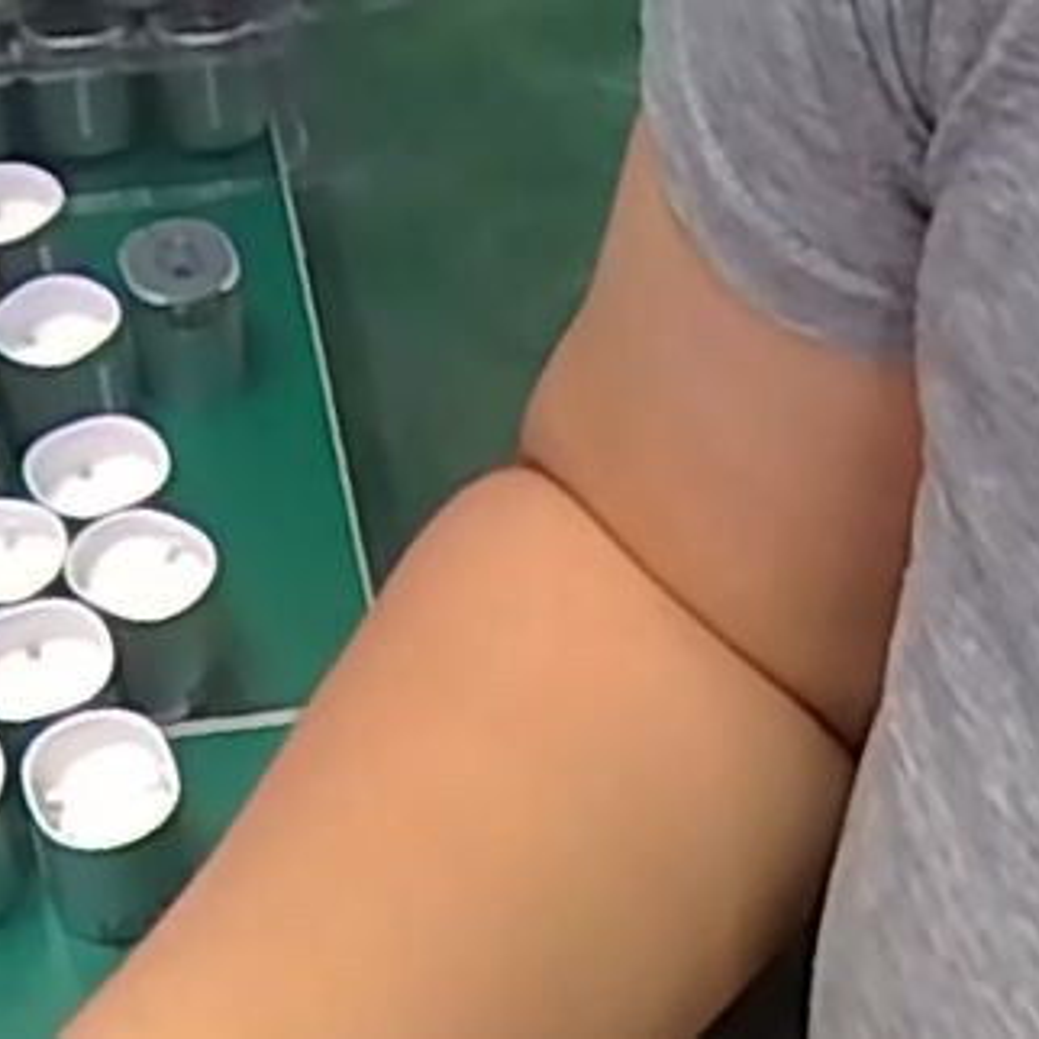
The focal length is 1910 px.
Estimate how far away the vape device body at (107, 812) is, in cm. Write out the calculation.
Opposite edges: (80, 712), (136, 940)
Real span: about 4.6 cm
Span in the image = sqrt((136 - 80)^2 + (940 - 712)^2) = 235 px
Depth = focal length * real span / span in the image = 1910 * 4.6 / 235 = 37.4 cm
